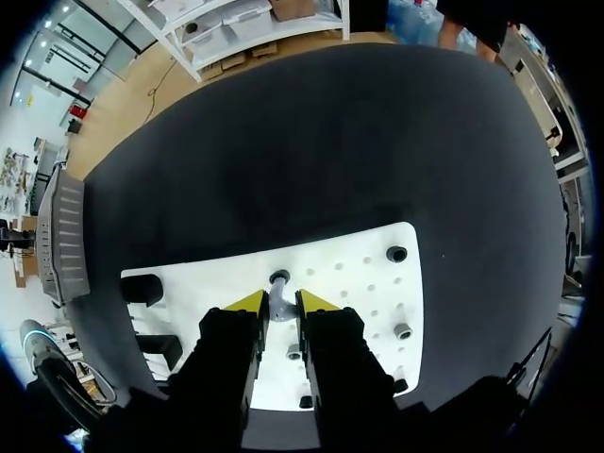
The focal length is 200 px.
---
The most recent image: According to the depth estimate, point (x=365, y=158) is 137 mm from the camera.
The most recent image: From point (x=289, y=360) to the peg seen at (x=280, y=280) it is 77 mm.
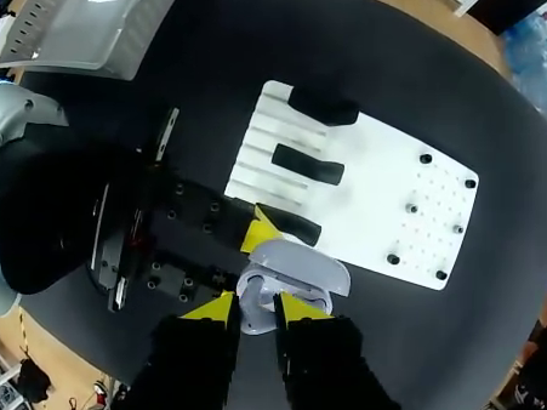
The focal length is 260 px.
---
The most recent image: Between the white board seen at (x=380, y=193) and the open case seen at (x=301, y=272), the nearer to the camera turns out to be the open case.
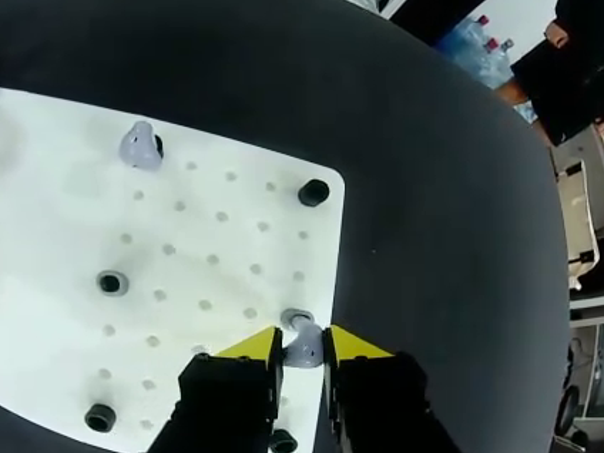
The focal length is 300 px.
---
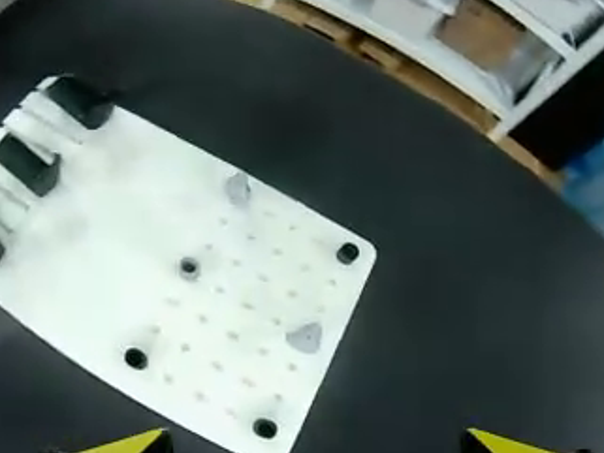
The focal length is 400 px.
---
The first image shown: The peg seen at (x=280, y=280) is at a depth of 113 mm.
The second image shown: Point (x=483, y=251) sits 270 mm from the camera.
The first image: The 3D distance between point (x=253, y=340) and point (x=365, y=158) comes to 136 mm.
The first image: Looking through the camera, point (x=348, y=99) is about 143 mm away.
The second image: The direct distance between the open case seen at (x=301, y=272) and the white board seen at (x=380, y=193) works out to 187 mm.
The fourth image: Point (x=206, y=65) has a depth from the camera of 314 mm.
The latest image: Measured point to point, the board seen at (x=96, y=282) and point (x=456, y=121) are 342 mm apart.
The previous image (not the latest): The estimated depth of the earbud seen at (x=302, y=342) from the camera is 95 mm.
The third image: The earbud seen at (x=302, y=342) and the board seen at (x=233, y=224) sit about 63 mm from each other.
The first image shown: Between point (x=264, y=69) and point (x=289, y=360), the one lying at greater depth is point (x=264, y=69).
